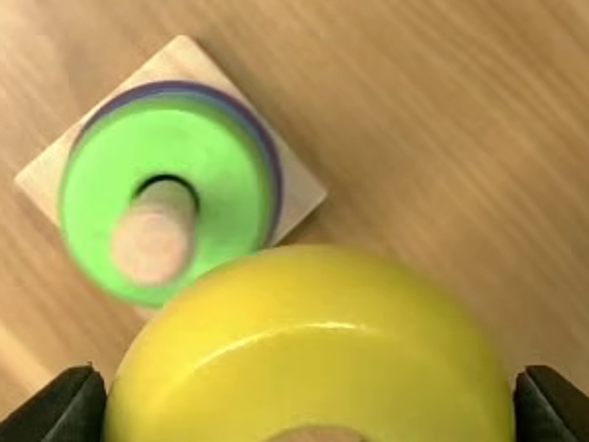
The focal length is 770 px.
Operator: What's the depth of the wooden peg near (158, 232) in this frame? Give it in centimetres.
Robot: Approx. 15.2 cm
Operator: Depth estimate for the point at (46, 69), please. Give it in centimetres.
Robot: Approx. 29.5 cm
Operator: Give the depth of the point at (413, 195) relative to the camera. Give it in centimetres.
Robot: Approx. 32.2 cm
Operator: Depth of the point at (279, 85) from the viewer? Give it in centimetres.
Robot: Approx. 30.8 cm
Operator: dist the point at (432, 142) to the wooden peg near (158, 232)? Give it in centimetres.
Robot: Approx. 19.2 cm
Operator: Depth estimate for the point at (540, 177), please. Give it in centimetres.
Robot: Approx. 32.9 cm
